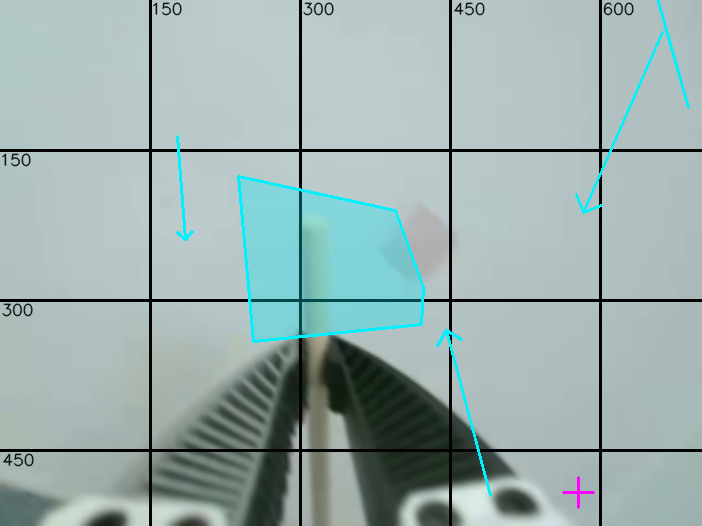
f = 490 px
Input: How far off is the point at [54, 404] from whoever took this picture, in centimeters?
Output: 39.5
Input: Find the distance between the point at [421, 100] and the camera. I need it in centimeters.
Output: 38.6
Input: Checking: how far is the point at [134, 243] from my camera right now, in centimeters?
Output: 36.4
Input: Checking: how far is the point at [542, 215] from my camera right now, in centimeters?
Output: 45.9
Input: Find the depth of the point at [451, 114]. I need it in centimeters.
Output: 39.7
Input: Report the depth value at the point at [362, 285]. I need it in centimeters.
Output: 43.2
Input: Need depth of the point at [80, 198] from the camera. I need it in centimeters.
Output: 34.3
